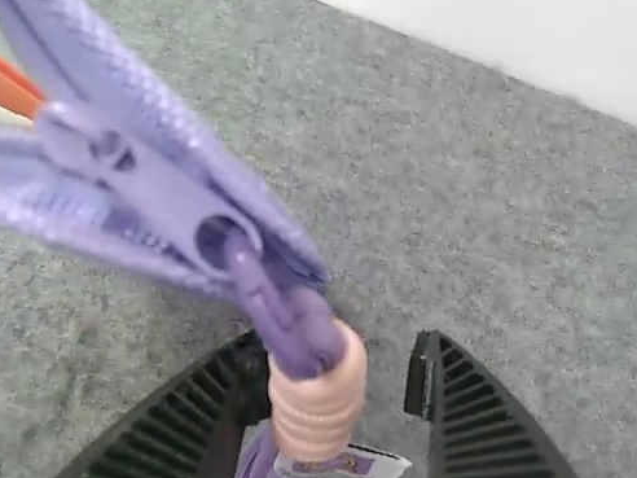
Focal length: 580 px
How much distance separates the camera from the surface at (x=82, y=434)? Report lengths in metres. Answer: That's 0.216 m.
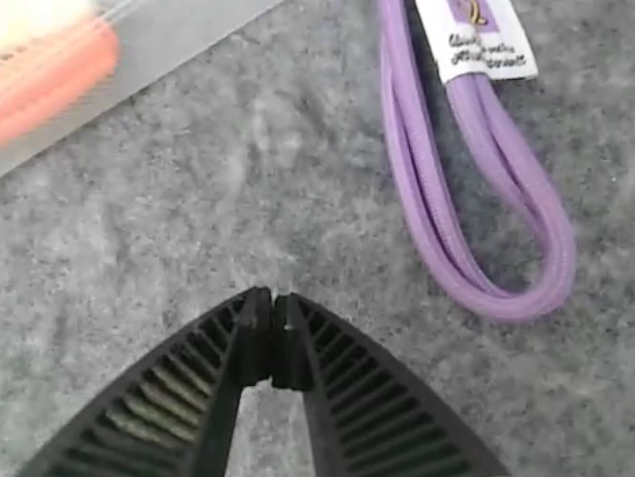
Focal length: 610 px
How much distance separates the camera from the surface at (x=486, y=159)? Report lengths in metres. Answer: That's 0.161 m.
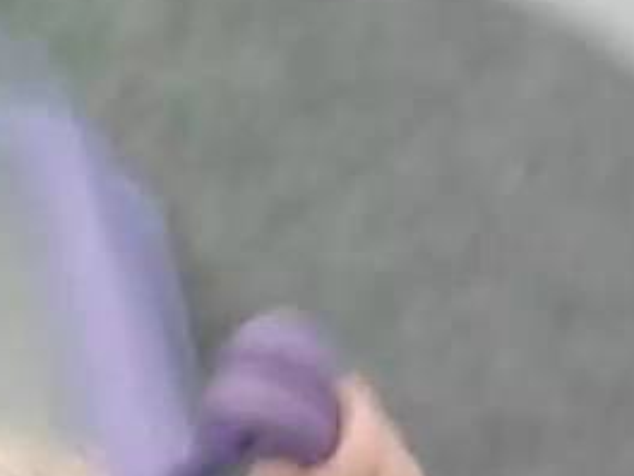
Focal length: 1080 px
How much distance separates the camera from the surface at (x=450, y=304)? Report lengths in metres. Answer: That's 0.316 m.
